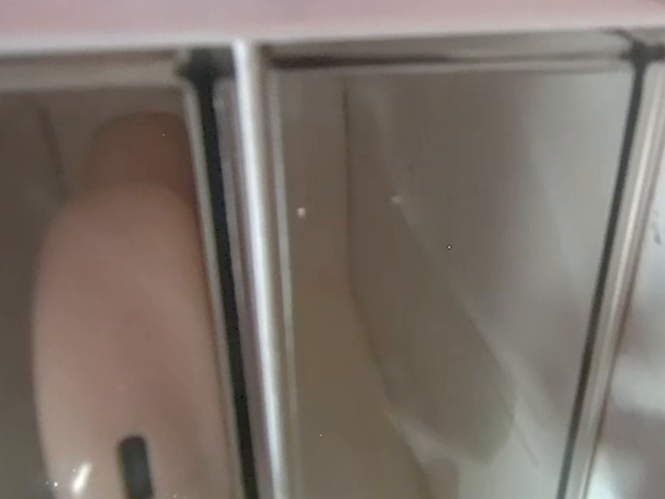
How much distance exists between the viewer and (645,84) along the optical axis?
73mm

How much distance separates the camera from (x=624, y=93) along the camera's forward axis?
74mm

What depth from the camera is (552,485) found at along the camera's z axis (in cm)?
10.6

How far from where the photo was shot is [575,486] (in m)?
0.107

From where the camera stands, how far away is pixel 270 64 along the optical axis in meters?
0.062

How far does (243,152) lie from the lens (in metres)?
0.065
